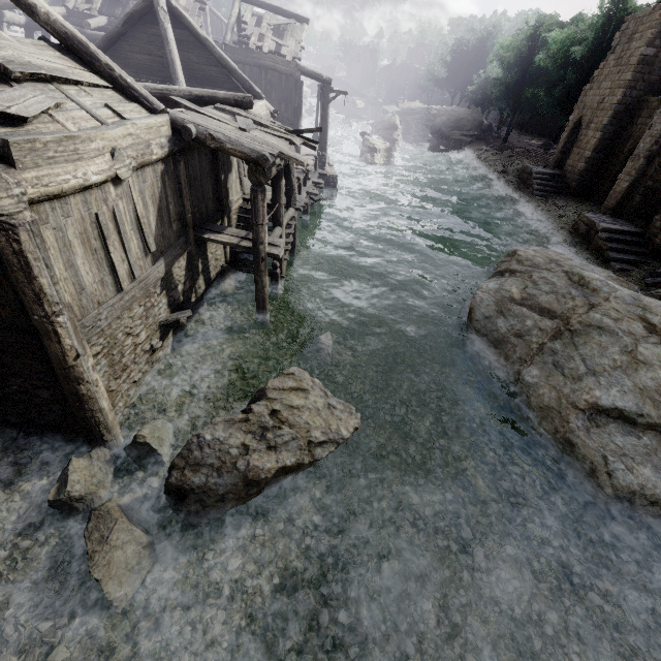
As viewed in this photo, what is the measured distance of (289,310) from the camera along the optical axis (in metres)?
12.2

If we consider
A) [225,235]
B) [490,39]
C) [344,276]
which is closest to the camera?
[225,235]

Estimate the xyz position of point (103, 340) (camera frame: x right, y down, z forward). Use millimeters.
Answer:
(-4587, 199, 6688)

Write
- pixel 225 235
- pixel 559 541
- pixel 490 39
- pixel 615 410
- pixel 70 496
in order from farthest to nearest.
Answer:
1. pixel 490 39
2. pixel 225 235
3. pixel 615 410
4. pixel 559 541
5. pixel 70 496

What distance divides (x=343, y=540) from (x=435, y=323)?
8599mm

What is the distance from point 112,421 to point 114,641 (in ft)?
11.7

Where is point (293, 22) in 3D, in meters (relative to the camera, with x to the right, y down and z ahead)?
(-2.59, -21.76, 23.33)

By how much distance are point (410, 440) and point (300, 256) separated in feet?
33.1

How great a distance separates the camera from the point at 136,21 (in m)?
13.8

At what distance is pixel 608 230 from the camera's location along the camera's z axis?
18.0 metres

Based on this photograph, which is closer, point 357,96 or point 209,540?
point 209,540

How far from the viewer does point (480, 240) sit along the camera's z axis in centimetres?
2006

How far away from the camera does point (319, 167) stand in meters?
22.6

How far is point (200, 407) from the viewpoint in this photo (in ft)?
27.3

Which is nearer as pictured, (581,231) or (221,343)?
(221,343)

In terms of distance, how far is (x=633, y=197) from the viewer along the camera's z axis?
63.9 feet

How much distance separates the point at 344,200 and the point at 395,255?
8.44 m

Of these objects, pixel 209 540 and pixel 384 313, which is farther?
pixel 384 313

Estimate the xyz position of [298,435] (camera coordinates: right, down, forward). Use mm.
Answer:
(-617, 2053, 6473)

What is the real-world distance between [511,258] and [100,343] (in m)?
13.0

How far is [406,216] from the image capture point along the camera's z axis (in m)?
22.6

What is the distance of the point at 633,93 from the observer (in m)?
21.8

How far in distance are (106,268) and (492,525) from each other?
9.58 metres
